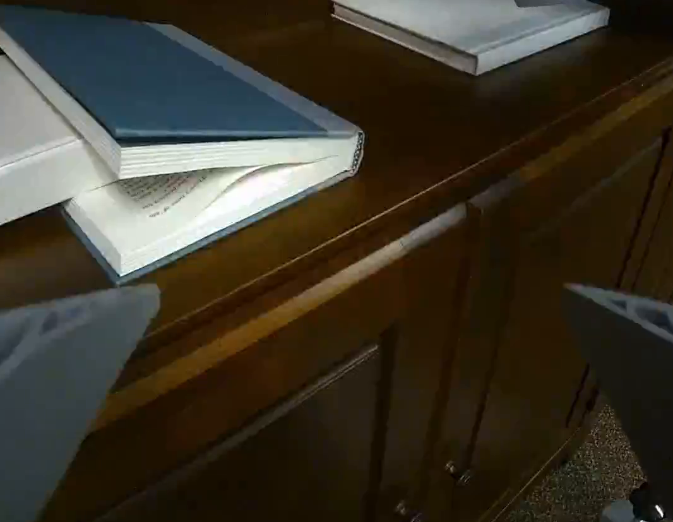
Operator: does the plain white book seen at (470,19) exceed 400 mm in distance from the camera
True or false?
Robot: True.
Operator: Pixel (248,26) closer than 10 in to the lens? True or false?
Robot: False.
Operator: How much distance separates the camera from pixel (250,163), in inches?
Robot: Approx. 12.7 in.
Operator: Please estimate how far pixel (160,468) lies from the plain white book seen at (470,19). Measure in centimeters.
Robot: Approx. 47.2 cm.
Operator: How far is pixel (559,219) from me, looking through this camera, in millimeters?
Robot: Approx. 494 mm.
